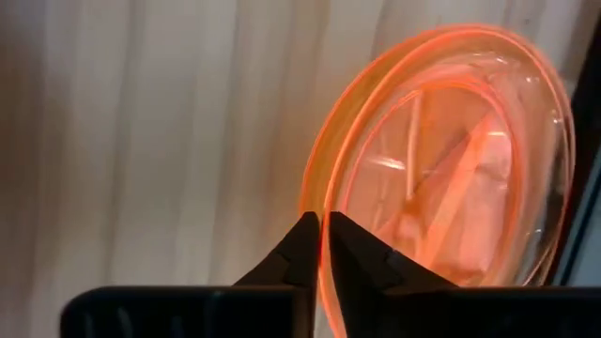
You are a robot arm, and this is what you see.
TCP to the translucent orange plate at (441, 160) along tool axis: 45 mm
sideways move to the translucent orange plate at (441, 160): right by 60 mm
